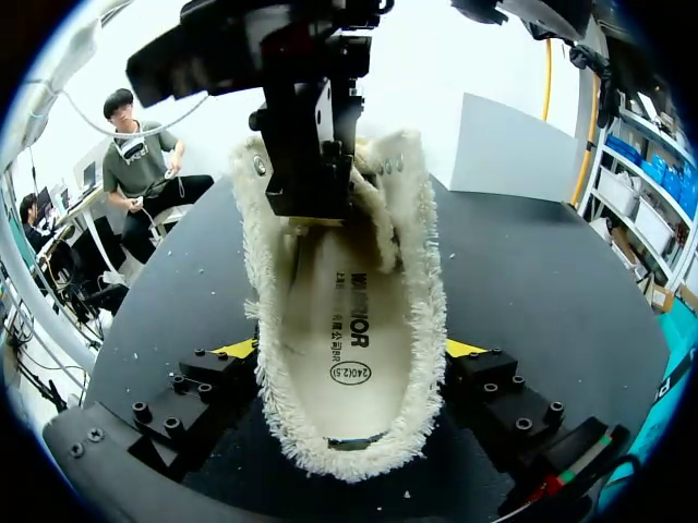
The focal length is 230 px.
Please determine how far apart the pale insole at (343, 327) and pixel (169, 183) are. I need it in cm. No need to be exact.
~149 cm
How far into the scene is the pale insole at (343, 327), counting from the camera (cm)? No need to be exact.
Looks like 11 cm.
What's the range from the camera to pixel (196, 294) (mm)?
About 150 mm from the camera.
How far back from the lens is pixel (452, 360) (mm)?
Around 75 mm.
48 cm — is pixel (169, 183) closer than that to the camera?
Nope.
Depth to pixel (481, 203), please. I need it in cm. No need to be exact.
Pixel (481, 203) sits about 27 cm away.
